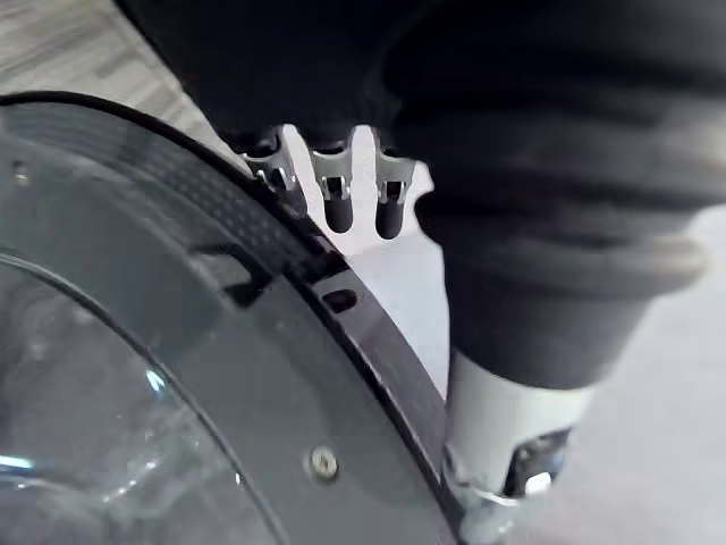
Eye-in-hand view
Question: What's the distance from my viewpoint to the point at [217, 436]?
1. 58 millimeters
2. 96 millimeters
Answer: 2

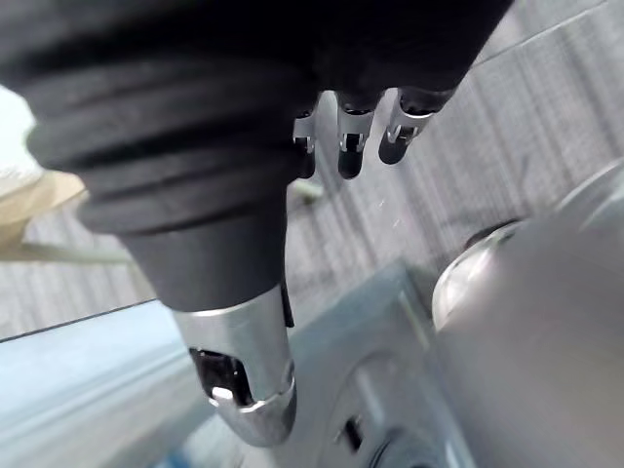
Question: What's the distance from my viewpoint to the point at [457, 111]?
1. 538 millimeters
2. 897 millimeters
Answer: 1

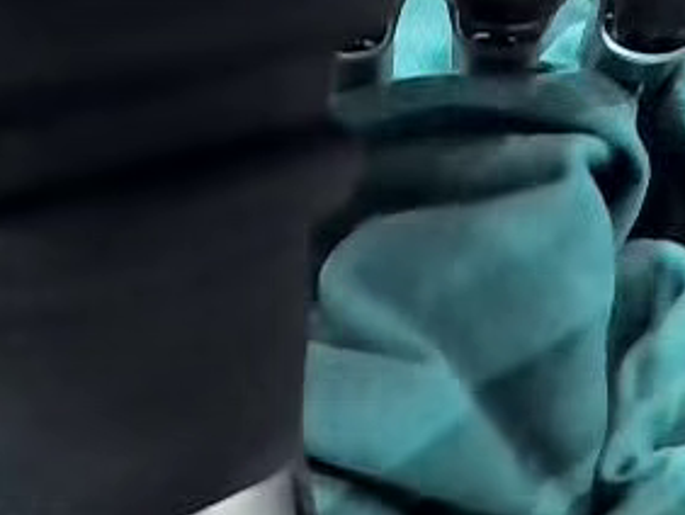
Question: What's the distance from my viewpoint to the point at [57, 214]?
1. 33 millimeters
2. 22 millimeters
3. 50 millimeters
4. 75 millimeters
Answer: 3

